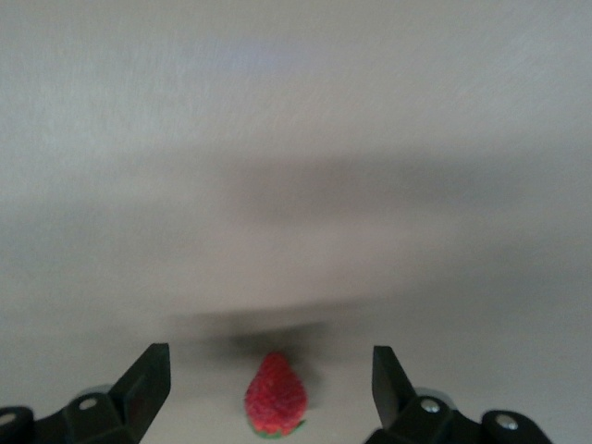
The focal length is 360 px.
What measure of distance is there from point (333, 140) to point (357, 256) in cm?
5.8

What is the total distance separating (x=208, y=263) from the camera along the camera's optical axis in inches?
6.96

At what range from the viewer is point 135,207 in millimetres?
169

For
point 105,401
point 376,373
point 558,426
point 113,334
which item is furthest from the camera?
point 558,426

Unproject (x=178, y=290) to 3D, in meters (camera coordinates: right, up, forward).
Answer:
(-0.060, -0.034, 0.180)

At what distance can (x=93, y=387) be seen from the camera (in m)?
0.19

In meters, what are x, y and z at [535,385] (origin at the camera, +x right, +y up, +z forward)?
(0.133, -0.091, 0.200)

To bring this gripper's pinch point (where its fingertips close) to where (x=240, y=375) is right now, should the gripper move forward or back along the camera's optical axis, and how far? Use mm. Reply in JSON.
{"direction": "forward", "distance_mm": 28}

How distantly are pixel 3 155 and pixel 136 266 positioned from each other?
77 millimetres

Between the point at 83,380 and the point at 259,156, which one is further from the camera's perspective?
the point at 83,380

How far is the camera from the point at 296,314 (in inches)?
7.29

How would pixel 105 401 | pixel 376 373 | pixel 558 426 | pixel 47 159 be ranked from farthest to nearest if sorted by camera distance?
pixel 558 426, pixel 47 159, pixel 376 373, pixel 105 401

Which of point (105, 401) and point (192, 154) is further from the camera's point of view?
point (192, 154)

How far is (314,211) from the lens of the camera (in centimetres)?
17.3

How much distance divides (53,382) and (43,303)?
4.5 cm

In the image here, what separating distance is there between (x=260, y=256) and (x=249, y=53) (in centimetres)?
9.3

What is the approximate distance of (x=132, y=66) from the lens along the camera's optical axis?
0.15 meters

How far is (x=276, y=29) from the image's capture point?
0.15m

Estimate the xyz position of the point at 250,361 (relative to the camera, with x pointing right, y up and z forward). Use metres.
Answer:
(-0.026, -0.073, 0.190)

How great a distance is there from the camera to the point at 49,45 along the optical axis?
152mm

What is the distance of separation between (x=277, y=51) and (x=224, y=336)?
5.54 inches

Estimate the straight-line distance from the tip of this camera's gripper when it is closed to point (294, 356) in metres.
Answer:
0.03

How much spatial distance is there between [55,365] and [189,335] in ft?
0.24

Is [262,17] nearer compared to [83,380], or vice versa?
[262,17]

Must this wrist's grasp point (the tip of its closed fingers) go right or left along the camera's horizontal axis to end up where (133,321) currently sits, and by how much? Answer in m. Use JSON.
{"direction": "left", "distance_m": 0.074}

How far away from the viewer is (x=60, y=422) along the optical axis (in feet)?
0.33

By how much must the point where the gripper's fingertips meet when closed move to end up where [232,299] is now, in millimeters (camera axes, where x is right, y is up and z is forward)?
(-23, 21, 18)
